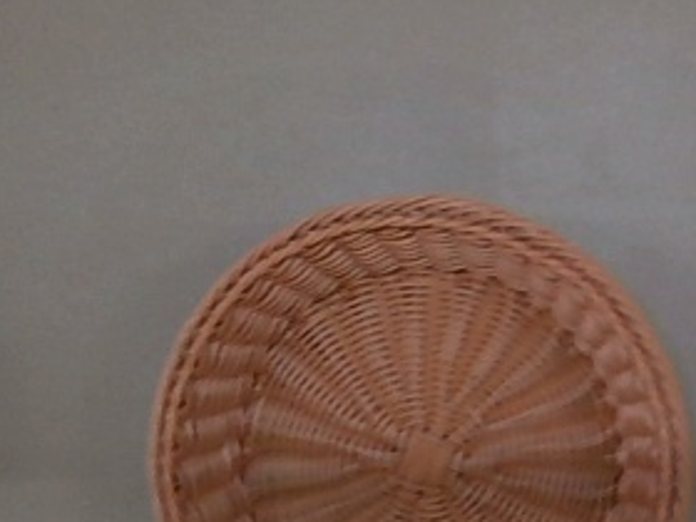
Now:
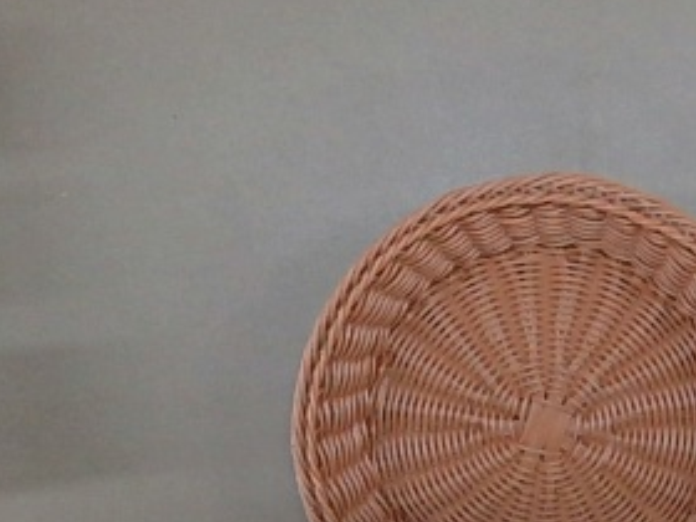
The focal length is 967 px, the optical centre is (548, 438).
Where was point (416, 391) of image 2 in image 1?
[291, 414]
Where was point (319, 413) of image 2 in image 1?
[179, 434]
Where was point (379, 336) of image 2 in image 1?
[254, 354]
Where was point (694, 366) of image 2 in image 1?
[588, 407]
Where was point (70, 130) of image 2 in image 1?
out of view
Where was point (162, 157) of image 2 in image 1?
[41, 150]
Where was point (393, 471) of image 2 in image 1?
[264, 496]
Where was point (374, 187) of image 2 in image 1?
[260, 195]
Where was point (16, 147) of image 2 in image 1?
out of view
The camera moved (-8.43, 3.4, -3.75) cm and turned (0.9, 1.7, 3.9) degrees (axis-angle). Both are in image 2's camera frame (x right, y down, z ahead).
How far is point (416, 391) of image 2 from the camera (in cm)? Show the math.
Match in image 1: (291, 414)
Lens distortion: small
Without the rotation = (291, 414) rotated by (-0.9, -1.7, -3.9) degrees = (260, 448)
Disparity in x = 260 − 416 = -156 px
Pixels from centre = 260 − 548 = -288 px
Depth = (focal length × move right − pixels from centre × move ahead) ÷ disparity = (967 × (-8.43) − (-288) × (-3.75)) ÷ (-156) = (-8151.81 − 1080) ÷ (-156) = -9231.81 ÷ (-156) = 59.2 cm
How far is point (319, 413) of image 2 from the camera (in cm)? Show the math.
Match in image 1: (179, 434)
Lens distortion: small
Without the rotation = (179, 434) rotated by (-0.9, -1.7, -3.9) degrees = (147, 476)
Disparity in x = 147 − 319 = -172 px
Pixels from centre = 147 − 548 = -401 px
Depth = (focal length × move right − pixels from centre × move ahead) ÷ disparity = (967 × (-8.43) − (-401) × (-3.75)) ÷ (-172) = (-8151.81 − 1503.75) ÷ (-172) = -9655.56 ÷ (-172) = 56.1 cm
